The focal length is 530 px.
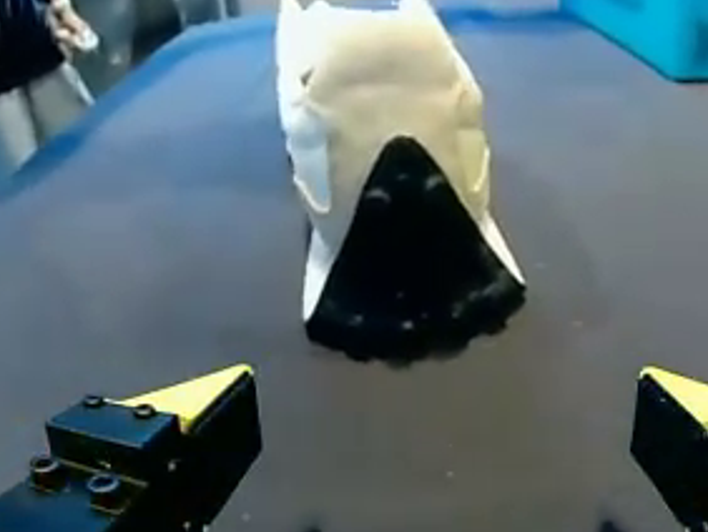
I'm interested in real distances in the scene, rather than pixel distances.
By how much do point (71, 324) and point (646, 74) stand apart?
504mm

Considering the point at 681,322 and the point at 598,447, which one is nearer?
the point at 598,447

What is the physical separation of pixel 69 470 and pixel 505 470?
13.0 centimetres

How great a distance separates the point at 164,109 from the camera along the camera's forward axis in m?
0.516

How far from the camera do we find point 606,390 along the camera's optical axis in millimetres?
173

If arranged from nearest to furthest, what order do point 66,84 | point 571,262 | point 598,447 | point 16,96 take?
1. point 598,447
2. point 571,262
3. point 16,96
4. point 66,84

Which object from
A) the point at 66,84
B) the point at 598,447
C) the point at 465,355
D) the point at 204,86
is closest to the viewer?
the point at 598,447

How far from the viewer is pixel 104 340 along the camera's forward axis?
0.239 m

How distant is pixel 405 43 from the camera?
0.160 metres

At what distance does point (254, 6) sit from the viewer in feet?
6.653

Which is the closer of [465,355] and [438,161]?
[438,161]

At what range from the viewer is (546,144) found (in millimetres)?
330

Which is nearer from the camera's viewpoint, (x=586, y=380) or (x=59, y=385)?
(x=586, y=380)

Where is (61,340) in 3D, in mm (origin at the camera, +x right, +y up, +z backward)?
(-151, -43, -242)

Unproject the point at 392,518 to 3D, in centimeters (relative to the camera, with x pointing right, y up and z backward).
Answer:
(0.9, -7.9, -15.3)

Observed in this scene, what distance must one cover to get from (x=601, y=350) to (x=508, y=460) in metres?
0.062

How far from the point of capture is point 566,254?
0.778ft

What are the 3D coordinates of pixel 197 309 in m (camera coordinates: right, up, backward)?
(-0.076, -0.023, -0.248)

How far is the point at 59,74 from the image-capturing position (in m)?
1.188

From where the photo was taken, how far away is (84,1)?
2.122 meters

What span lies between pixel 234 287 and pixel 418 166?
0.428ft

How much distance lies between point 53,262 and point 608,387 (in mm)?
314

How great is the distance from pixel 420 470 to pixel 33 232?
0.322 meters
